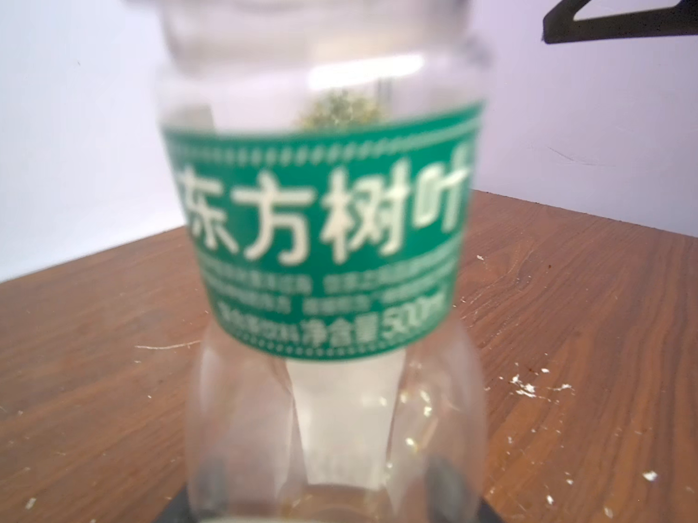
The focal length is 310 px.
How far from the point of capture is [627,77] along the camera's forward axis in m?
0.445

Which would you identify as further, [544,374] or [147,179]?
[147,179]

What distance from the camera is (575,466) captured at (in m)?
0.176

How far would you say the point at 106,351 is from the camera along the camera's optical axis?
23.5 centimetres

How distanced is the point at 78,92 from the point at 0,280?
244mm

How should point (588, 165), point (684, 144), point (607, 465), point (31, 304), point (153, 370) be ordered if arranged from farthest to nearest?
1. point (588, 165)
2. point (684, 144)
3. point (31, 304)
4. point (153, 370)
5. point (607, 465)

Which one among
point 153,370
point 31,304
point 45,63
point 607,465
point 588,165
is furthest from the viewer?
point 588,165

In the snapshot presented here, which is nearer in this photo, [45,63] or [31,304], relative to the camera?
[31,304]

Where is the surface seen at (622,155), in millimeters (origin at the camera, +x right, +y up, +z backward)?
(361, 131, -466)

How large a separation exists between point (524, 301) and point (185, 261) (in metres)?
0.363

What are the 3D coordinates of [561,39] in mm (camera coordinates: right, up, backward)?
(138, 137, -232)

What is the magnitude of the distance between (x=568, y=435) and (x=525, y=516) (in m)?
0.061

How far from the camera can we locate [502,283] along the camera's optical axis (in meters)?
0.328

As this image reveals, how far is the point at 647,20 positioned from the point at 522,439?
236 mm

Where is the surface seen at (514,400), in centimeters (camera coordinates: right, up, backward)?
(10.7, -8.6, -21.1)

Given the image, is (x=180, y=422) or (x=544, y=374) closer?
(x=180, y=422)

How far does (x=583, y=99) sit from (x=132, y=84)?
2.025ft

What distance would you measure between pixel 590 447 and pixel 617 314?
0.151 m

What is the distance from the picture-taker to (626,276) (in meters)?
0.347

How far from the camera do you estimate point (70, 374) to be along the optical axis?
214 millimetres

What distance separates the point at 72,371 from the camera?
0.710ft

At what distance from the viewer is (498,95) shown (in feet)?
1.804

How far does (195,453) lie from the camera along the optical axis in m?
0.168
